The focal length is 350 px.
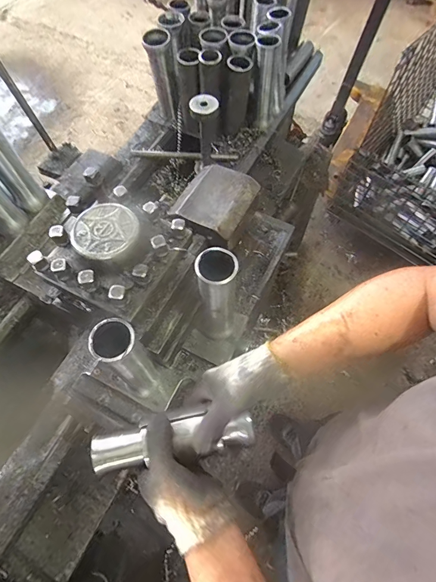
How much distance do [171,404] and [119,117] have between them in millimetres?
2042

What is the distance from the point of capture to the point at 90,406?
542mm

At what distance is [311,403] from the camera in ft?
4.482

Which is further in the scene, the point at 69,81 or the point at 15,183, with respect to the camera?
the point at 69,81

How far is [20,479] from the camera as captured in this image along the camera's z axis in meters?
0.515

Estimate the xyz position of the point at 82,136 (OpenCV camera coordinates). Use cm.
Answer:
(-80.0, -90.9, 207.1)

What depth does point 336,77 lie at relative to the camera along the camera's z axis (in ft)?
7.014

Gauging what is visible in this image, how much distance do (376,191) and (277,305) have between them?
1.971 feet

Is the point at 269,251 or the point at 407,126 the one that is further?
the point at 407,126

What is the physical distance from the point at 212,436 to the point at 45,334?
1.546ft

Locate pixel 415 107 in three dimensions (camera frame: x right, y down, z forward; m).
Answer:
(0.889, -0.828, 1.580)

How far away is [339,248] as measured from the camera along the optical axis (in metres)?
1.710

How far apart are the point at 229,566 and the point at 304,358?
21.8 centimetres

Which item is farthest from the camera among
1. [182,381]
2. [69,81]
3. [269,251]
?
[69,81]

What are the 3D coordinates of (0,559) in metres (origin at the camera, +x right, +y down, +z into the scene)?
(-0.297, 0.366, 0.479)

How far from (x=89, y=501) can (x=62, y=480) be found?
0.057m

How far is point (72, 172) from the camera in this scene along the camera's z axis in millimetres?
755

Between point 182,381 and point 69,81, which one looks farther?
point 69,81

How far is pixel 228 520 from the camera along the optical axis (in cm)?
36.4

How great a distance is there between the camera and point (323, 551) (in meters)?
0.331

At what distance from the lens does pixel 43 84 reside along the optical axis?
2.262 m

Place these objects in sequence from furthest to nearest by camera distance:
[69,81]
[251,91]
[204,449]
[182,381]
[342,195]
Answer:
[69,81]
[342,195]
[251,91]
[182,381]
[204,449]

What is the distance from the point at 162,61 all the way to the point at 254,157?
0.915ft
